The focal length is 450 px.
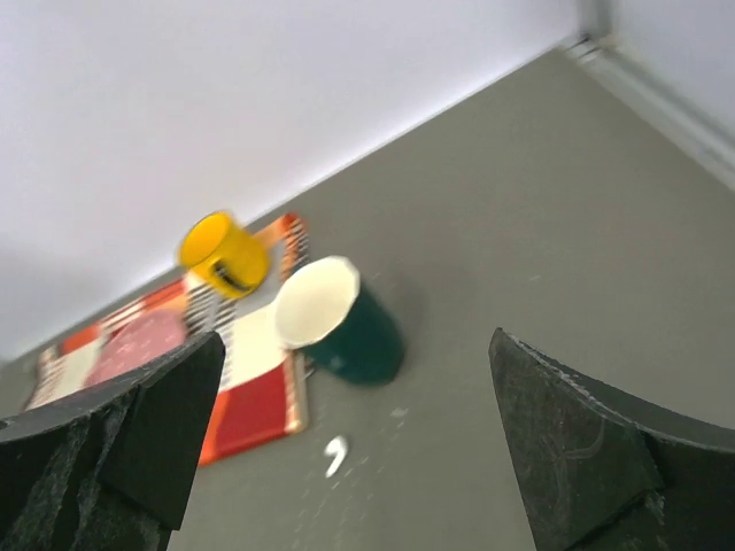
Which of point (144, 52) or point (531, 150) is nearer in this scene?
point (531, 150)

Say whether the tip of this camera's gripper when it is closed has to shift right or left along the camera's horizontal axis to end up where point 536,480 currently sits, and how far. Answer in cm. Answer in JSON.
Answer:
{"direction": "right", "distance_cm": 4.6}

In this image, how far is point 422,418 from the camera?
1.253ft

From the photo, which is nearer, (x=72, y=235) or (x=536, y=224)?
(x=536, y=224)

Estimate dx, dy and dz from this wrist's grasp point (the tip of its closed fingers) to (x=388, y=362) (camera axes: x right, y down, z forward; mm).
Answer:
(22, 53, 248)

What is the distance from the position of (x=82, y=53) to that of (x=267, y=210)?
30.9 cm

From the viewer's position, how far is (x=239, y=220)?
73.4 centimetres

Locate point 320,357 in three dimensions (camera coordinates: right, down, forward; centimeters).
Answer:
(-3.6, 6.1, 35.3)

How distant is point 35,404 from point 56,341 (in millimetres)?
121

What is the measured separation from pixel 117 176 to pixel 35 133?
10.6 cm

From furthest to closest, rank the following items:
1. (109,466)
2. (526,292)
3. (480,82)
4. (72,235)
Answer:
(72,235) > (480,82) > (526,292) > (109,466)

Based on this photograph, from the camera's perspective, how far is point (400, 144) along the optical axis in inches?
24.88

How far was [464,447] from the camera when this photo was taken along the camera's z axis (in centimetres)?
35.1

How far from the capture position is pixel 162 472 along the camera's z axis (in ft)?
0.34

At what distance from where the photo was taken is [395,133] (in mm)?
654

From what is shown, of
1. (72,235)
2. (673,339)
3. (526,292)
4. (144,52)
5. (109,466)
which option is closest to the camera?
(109,466)

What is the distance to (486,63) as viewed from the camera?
2.006ft

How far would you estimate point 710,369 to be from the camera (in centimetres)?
30.1

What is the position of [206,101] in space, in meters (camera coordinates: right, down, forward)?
(-0.213, -0.235, 0.592)

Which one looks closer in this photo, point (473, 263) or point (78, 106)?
point (473, 263)

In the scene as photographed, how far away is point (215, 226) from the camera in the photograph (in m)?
0.58

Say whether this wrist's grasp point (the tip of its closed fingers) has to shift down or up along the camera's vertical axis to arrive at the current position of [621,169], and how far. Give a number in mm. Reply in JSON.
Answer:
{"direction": "up", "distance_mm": 125}

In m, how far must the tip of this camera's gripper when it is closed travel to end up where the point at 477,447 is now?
0.24

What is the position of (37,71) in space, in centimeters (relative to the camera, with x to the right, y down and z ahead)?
(-39.7, -25.0, 53.6)

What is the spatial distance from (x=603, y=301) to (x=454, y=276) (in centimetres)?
13.9

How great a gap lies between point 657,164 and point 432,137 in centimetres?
27.8

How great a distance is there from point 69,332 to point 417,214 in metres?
0.67
